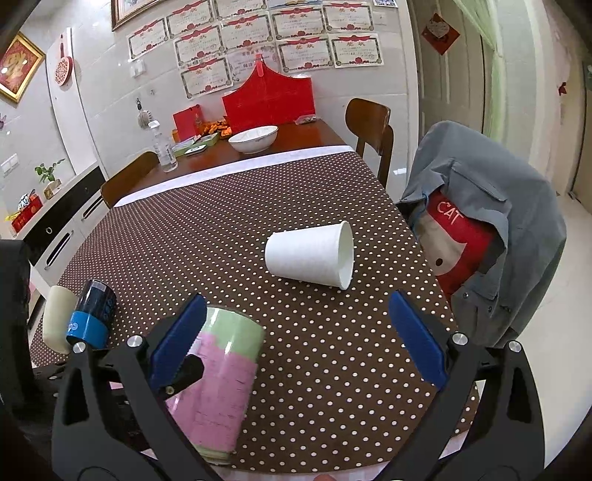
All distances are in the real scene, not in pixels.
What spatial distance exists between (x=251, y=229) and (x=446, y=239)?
0.425 m

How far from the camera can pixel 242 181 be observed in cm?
52.9

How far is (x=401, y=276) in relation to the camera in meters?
0.246

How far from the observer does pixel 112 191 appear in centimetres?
71.6

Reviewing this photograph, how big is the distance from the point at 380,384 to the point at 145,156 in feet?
4.072

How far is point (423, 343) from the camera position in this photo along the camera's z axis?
0.238ft

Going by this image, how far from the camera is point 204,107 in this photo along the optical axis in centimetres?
106.5

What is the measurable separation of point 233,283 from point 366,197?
0.261 m

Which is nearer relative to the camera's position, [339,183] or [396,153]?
[339,183]

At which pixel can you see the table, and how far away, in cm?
(222,222), 40.3 cm

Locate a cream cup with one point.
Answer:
(56, 320)

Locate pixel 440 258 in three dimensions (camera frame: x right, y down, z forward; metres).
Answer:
(0.338, 0.069, 0.459)

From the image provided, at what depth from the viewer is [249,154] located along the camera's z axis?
691mm

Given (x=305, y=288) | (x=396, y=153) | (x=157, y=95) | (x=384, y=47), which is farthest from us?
(x=396, y=153)

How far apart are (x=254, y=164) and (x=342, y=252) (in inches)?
17.16

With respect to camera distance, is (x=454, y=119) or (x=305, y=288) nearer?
(x=305, y=288)

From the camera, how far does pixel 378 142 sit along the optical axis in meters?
0.725

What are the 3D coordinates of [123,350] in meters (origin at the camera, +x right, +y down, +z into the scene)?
(-0.063, 0.044, 0.056)

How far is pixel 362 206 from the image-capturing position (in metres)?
0.364
